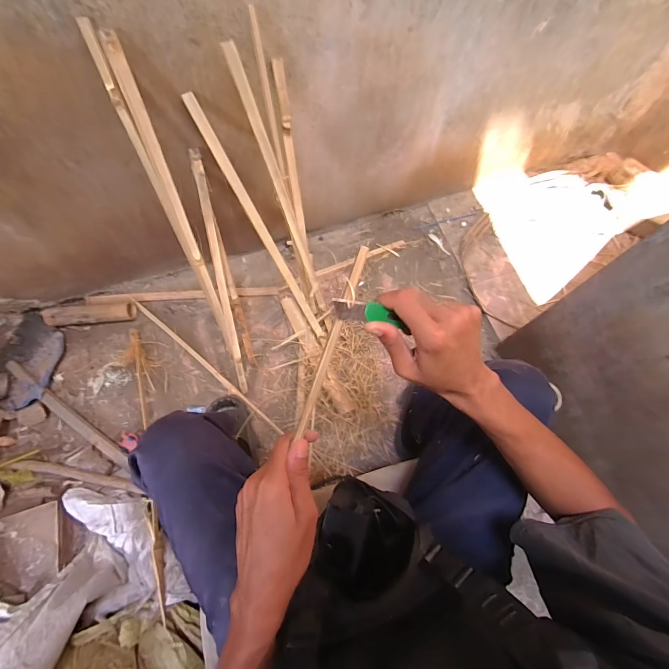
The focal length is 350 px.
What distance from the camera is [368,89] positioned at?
80.6 cm

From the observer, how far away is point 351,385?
39.03 inches

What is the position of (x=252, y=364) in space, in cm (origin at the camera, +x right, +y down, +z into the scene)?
(-24.1, 8.8, 103.3)

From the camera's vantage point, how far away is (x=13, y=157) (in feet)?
2.26

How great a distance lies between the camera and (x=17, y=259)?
0.91 metres

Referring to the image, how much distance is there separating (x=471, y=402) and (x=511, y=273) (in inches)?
36.05

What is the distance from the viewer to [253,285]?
1.13 metres

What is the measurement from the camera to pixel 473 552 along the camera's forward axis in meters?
0.49

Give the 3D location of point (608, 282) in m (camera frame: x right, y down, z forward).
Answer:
(0.477, -0.090, 0.610)

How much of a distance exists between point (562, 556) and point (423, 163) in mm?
1032

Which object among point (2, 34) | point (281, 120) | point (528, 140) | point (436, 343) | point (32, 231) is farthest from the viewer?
point (528, 140)

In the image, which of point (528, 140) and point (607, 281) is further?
point (528, 140)

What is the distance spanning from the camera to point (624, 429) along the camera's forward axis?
669mm

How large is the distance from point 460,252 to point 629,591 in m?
1.02

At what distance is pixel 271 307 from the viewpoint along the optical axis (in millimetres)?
1088

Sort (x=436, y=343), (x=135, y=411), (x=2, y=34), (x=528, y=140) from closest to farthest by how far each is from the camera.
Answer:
(x=436, y=343), (x=2, y=34), (x=135, y=411), (x=528, y=140)

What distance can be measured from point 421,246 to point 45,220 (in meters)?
1.05

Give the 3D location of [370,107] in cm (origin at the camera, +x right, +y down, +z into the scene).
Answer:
(8.8, -54.9, 84.8)

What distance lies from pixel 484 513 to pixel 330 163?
0.90 meters

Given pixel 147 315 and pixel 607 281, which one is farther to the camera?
pixel 147 315

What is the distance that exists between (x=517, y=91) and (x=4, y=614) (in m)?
1.72

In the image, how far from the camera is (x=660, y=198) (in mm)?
1094
